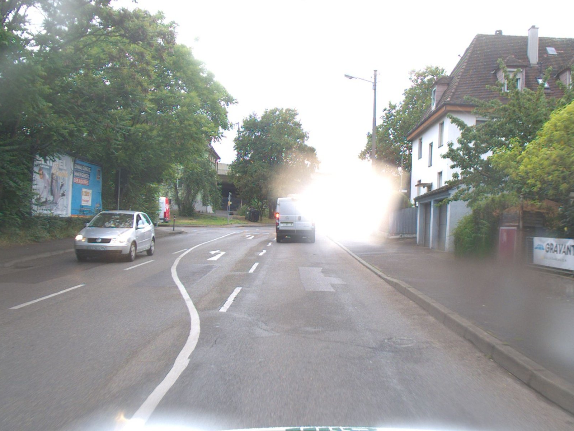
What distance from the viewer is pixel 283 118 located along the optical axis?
75.1 metres

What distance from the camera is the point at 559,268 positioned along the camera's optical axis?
37.3ft

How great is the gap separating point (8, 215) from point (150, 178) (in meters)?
15.3

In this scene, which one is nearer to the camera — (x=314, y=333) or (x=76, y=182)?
(x=314, y=333)

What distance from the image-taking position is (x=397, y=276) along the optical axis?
45.1 ft

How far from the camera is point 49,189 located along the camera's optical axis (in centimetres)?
2316

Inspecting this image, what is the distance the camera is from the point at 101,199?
95.5ft

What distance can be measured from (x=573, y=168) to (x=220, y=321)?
6.87 m

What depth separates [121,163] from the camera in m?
33.5

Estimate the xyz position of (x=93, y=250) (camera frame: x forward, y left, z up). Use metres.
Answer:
(17.31, 5.73, -0.98)

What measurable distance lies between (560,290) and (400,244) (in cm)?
1706

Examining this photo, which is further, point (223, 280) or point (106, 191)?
point (106, 191)

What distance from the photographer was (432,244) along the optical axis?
26.0 meters

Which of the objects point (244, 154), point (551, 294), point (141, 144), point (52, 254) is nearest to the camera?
point (551, 294)

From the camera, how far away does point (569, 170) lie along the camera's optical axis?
10.3 m

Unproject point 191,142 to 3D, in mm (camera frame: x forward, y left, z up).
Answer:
(28440, 4685, 3423)

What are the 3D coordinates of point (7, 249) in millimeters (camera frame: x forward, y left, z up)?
(17760, 8448, -977)

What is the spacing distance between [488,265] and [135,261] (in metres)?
10.2

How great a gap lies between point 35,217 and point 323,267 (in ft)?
36.1

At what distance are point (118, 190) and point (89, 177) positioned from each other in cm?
460

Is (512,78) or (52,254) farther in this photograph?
(512,78)

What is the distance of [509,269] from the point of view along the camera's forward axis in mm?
13844

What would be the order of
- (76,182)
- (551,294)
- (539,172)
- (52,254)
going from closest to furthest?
1. (551,294)
2. (539,172)
3. (52,254)
4. (76,182)
